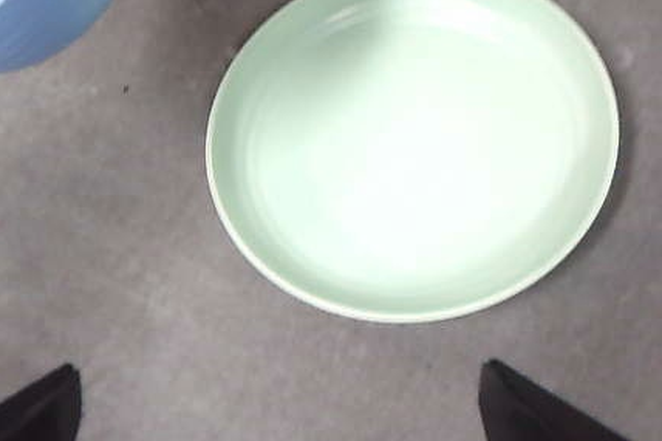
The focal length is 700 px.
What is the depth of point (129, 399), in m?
0.350
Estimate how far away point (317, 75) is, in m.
0.387
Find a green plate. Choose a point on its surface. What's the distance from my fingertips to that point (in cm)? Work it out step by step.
Where the fingertips would meet: pixel (285, 385), depth ≈ 12.3 cm
Green plate: pixel (413, 135), depth ≈ 36.3 cm
Ahead = object depth - fingertip depth = 36.3 - 12.3 = 24.0 cm
Right of the fingertips ≈ 6.9 cm
Down from the fingertips ≈ -7.3 cm
Total distance = √(ahead² + right² + down²) = √(24.0² + 6.9² + (-7.3)²) = 26.0 cm
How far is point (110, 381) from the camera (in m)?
0.356
